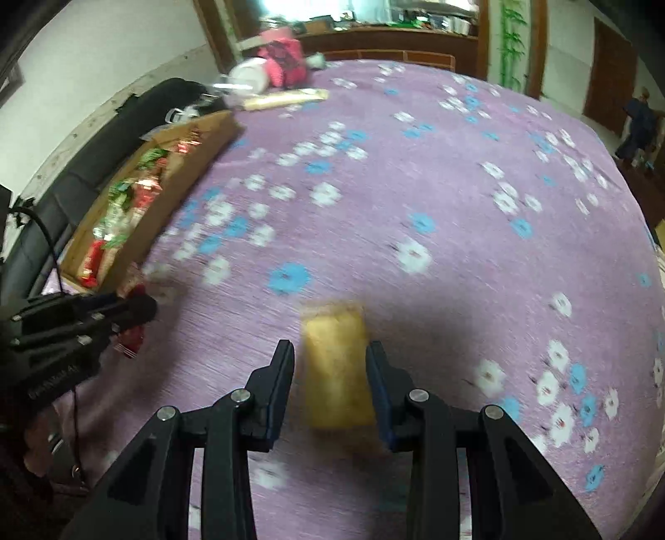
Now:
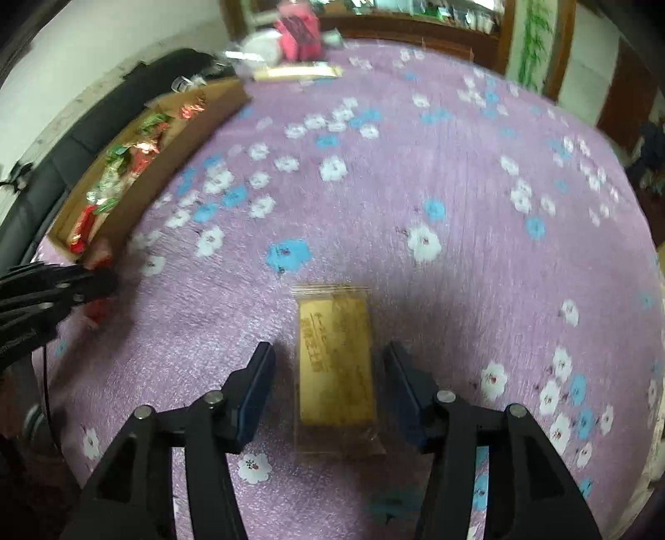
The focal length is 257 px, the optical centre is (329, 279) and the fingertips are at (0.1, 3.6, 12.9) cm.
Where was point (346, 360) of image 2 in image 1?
[347, 370]
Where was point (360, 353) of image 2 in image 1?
[360, 363]
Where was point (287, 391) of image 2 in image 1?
[299, 400]
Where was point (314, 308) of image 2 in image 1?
[316, 325]
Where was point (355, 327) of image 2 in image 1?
[354, 339]
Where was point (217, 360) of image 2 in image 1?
[231, 379]
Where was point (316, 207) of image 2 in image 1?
[312, 231]
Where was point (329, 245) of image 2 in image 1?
[326, 266]
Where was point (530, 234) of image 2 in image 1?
[517, 233]
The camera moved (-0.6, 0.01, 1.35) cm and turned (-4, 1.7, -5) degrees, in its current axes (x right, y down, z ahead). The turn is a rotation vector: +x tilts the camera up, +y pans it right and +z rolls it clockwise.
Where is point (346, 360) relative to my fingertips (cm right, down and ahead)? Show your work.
Match in image 1: (347, 370)
Lens distortion: small
With the camera's turn undone = (347, 370) rotated by (4, -1.7, 5) degrees = (332, 351)
Parallax in x = 332 − 346 = -14 px
Pixels from centre = 332 − 329 = 3 px
Depth = (focal length × move right − pixels from centre × move ahead) ÷ parallax = (257 × (-0.6) − 3 × 1.35) ÷ (-14) = (-154.2 − 4.05) ÷ (-14) = -158.25 ÷ (-14) = 11.3 cm
Right of the camera = (x − centre x) × depth ÷ focal length = (346 − 329) × 11.3 ÷ 257 = 0.7 cm
Down from the camera = (y − centre y) × depth ÷ focal length = (360 − 279) × 11.3 ÷ 257 = 3.6 cm
From the fingertips = (right, down, depth) − fingertips = (0.7, 3.6, 11.3) − (0.1, 3.6, 12.9) = (0.6, 0.0, -1.6) cm
Would the fingertips close on that exact spot? yes
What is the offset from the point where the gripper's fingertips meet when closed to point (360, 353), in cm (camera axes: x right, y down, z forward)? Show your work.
Match in image 1: (360, 363)
Lens distortion: small
With the camera's turn undone = (360, 363) rotated by (4, -1.7, 5) degrees = (345, 345)
Parallax in x = 345 − 360 = -15 px
Pixels from centre = 345 − 329 = 16 px
Depth = (focal length × move right − pixels from centre × move ahead) ÷ parallax = (257 × (-0.6) − 16 × 1.35) ÷ (-15) = (-154.2 − 21.6) ÷ (-15) = -175.8 ÷ (-15) = 11.7 cm
Right of the camera ≈ 1.5 cm
Down from the camera ≈ 3.5 cm
From the fingertips = (right, down, depth) − fingertips = (1.5, 3.5, 11.7) − (0.1, 3.6, 12.9) = (1.4, -0.1, -1.2) cm
Would the fingertips close on that exact spot? yes
